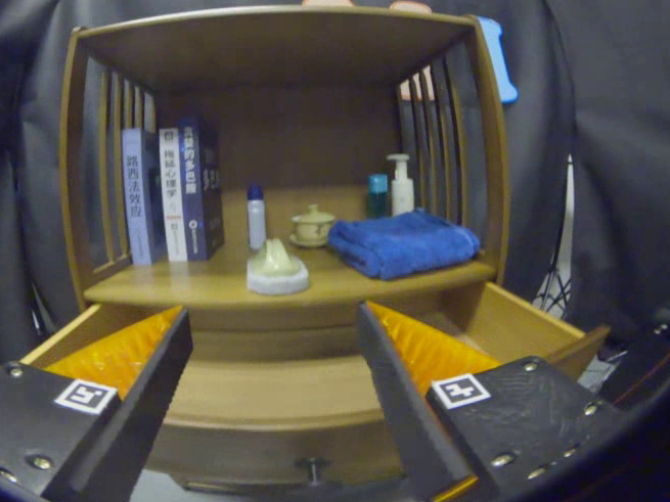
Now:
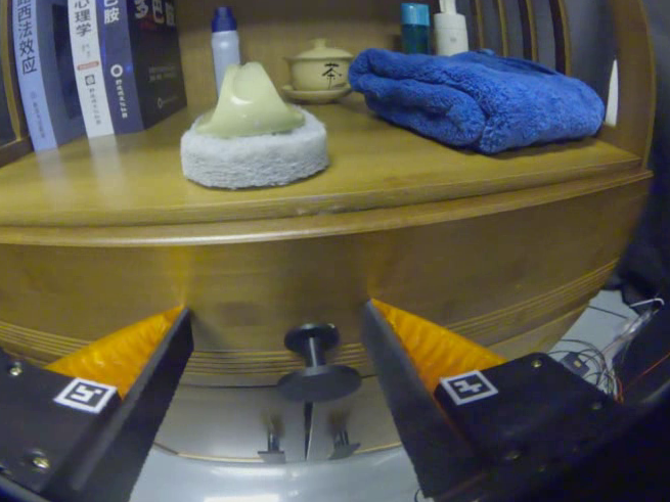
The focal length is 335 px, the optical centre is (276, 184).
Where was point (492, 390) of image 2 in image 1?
on the gripper
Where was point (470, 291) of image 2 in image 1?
hidden
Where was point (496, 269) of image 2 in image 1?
hidden
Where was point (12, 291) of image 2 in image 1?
hidden
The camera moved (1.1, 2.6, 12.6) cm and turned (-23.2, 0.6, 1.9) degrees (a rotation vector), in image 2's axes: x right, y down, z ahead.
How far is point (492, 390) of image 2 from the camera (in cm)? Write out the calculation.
In image 1: it moves with the camera, so can't triangulate
Estimated depth ≈ 5.8 cm
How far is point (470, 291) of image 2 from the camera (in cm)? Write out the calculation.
In image 1: hidden, so can't triangulate
Estimated depth ≈ 14.1 cm
